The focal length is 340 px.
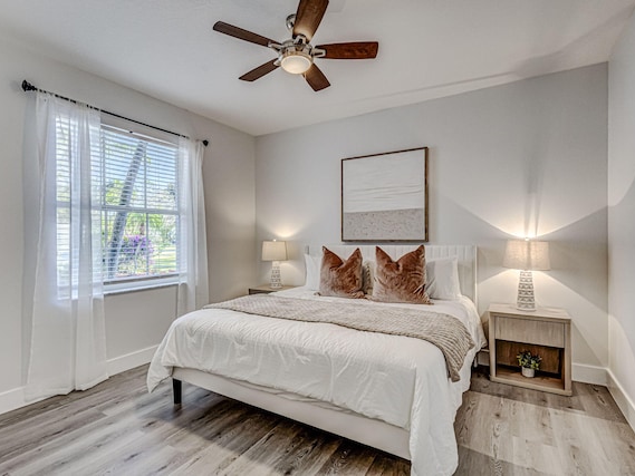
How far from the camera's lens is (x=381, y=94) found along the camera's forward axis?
349cm

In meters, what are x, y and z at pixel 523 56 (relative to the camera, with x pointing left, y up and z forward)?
(-1.67, 1.48, 2.78)

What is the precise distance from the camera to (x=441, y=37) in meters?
2.49

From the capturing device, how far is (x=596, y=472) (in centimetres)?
184

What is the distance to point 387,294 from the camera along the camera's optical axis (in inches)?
120

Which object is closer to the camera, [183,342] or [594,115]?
[183,342]

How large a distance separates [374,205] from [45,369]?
3.43m

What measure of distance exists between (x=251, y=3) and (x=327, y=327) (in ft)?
6.84

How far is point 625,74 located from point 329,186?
282cm

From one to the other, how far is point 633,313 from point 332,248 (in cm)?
272

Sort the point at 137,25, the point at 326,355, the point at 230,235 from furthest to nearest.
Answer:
1. the point at 230,235
2. the point at 137,25
3. the point at 326,355

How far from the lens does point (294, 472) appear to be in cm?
181

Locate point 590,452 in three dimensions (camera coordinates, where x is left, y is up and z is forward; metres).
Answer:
(-1.60, -1.26, 2.02)

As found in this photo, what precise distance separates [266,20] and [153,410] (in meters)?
2.88

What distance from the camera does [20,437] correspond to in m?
2.14

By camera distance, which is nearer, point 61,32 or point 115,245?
point 61,32

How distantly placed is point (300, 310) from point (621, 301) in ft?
7.94

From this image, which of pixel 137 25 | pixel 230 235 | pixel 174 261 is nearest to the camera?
pixel 137 25

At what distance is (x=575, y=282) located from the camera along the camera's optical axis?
3.04m

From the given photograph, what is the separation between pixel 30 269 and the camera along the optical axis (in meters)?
2.60

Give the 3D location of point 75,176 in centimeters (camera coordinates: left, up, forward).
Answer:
(203, 51, 280)

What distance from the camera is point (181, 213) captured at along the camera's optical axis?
380 cm

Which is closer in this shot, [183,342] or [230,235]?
[183,342]
